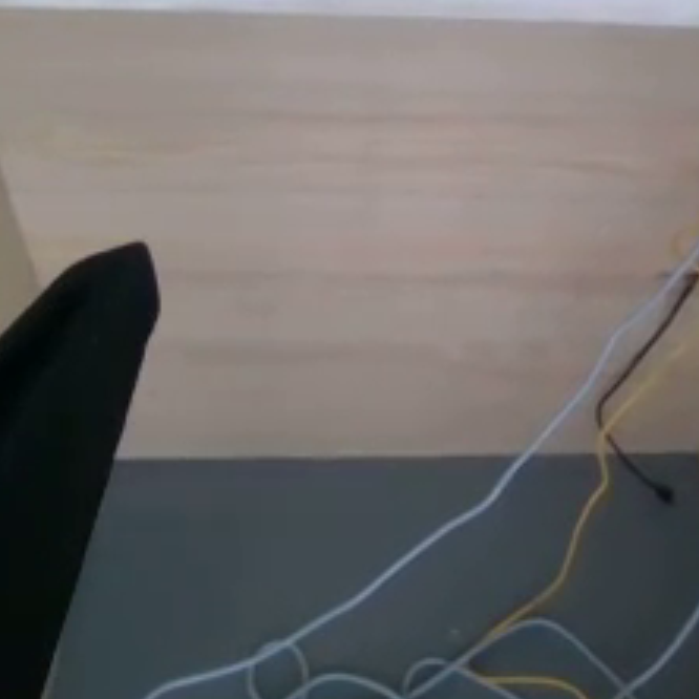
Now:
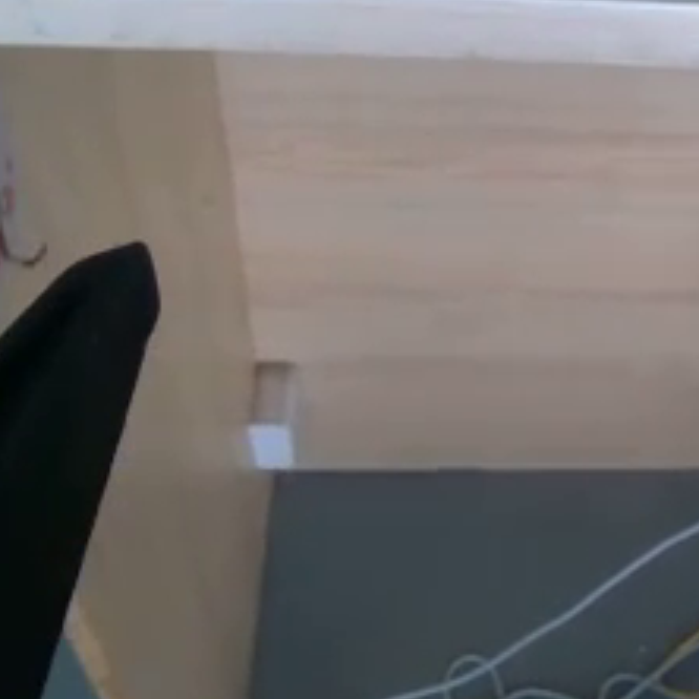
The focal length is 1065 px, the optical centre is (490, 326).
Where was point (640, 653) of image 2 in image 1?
[449, 637]
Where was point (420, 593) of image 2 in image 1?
[235, 578]
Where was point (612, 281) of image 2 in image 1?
[396, 265]
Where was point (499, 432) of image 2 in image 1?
[319, 419]
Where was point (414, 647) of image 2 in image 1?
[222, 630]
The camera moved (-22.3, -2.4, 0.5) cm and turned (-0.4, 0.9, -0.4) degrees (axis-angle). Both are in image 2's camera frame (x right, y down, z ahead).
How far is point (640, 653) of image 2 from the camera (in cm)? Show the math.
Same point in image 1: (449, 637)
Lens distortion: small
With the camera's turn undone = (449, 637) rotated by (0.4, -0.9, 0.4) degrees = (430, 629)
Shift in x = 430 − 640 = -210 px
Pixels from centre = 430 − 490 = -60 px
Depth = (focal length × move right − pixels from centre × move ahead) ÷ shift = (1065 × (-22.3) − (-60) × 0.5) ÷ (-210) = (-23749.5 − (-30)) ÷ (-210) = -23719.5 ÷ (-210) = 113.0 cm
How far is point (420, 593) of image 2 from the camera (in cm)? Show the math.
Same point in image 1: (235, 578)
Lens distortion: small
With the camera's turn undone = (235, 578) rotated by (0.4, -0.9, 0.4) degrees = (216, 569)
Shift in x = 216 − 420 = -204 px
Pixels from centre = 216 − 490 = -274 px
Depth = (focal length × move right − pixels from centre × move ahead) ÷ shift = (1065 × (-22.3) − (-274) × 0.5) ÷ (-204) = (-23749.5 − (-137)) ÷ (-204) = -23612.5 ÷ (-204) = 115.7 cm
